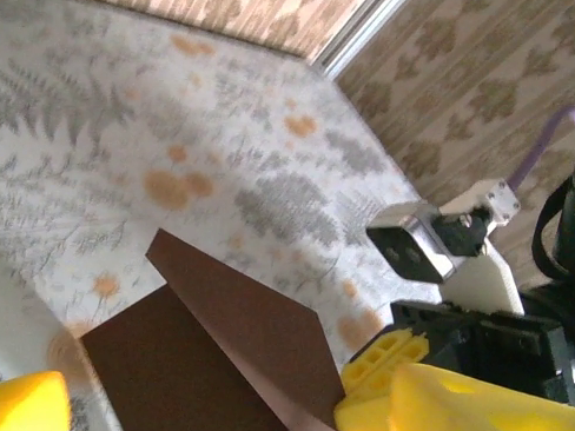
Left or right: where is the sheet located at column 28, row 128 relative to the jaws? left
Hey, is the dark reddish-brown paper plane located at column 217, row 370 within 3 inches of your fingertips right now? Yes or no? No
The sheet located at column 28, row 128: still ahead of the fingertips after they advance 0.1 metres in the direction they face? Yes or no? Yes
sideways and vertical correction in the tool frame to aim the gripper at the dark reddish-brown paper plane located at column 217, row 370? Left: 0.1 inches, then down: 3.8 inches
